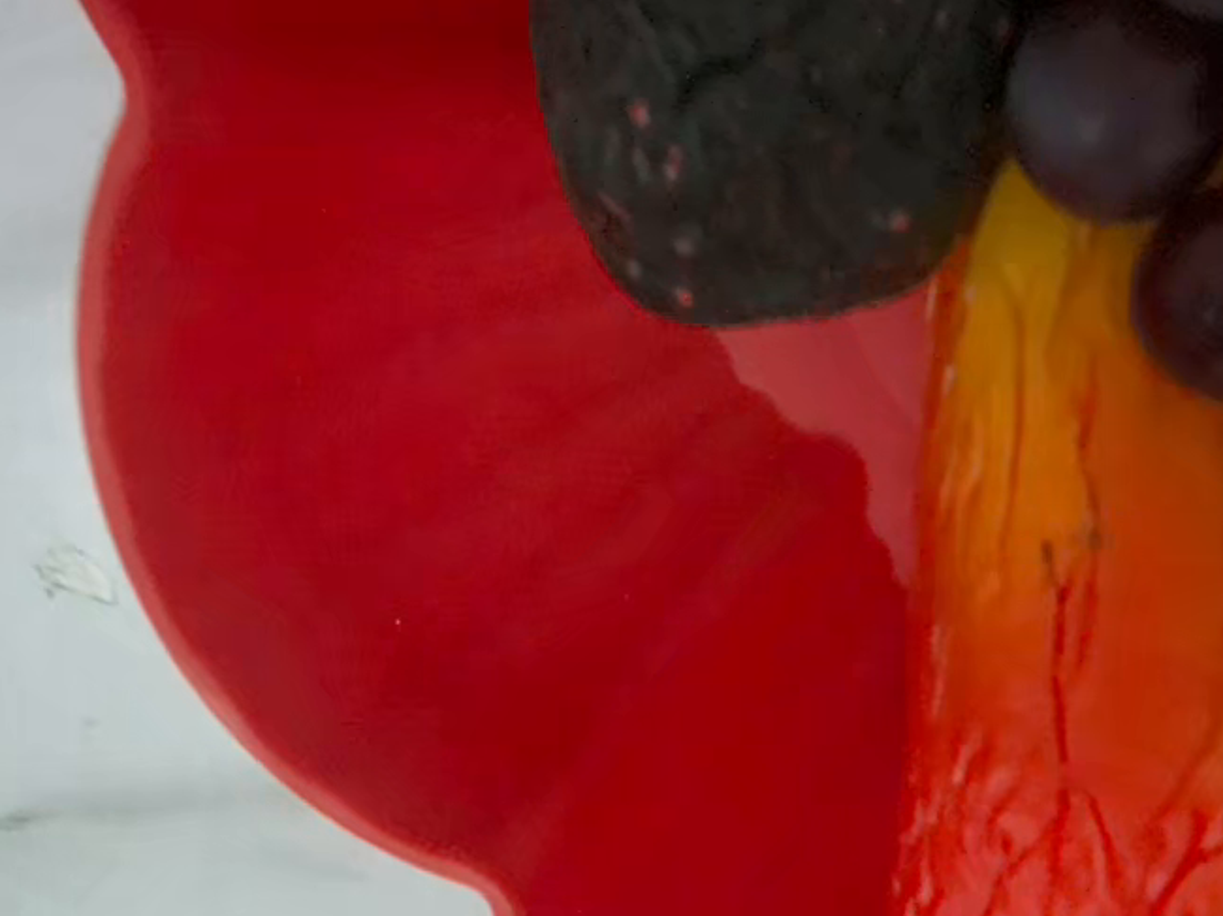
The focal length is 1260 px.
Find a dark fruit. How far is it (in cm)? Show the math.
Location: (1124, 85)
Edges: (1010, 67), (1220, 149)
Size in pixels = sqrt((1220 - 1010)^2 + (149 - 67)^2) = 225 px
Actual size: about 1.8 cm
Distance from the camera = focal length * actual size / size in pixels = 1260 * 1.8 / 225 = 10.1 cm
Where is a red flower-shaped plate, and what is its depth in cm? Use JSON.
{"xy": [510, 570], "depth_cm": 15.8}
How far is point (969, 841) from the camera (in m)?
0.133
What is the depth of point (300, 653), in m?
0.145
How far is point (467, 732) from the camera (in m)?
0.151
